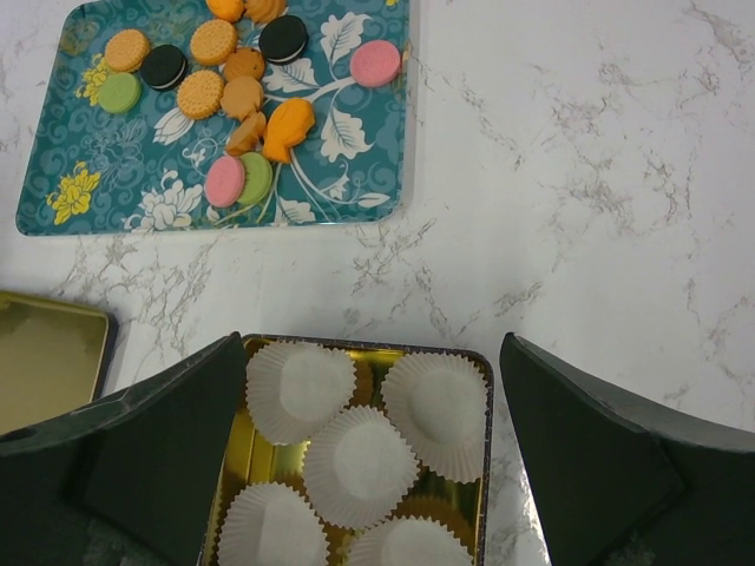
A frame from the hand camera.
- In 'from the camera, the orange cookie at 201,91 is on the ___ of the pink cookie at 375,61', which option is incorrect, left or right?
- right
- If the camera were level and pointing due north, would the orange cookie at 201,91 be toward the west or east?
- west
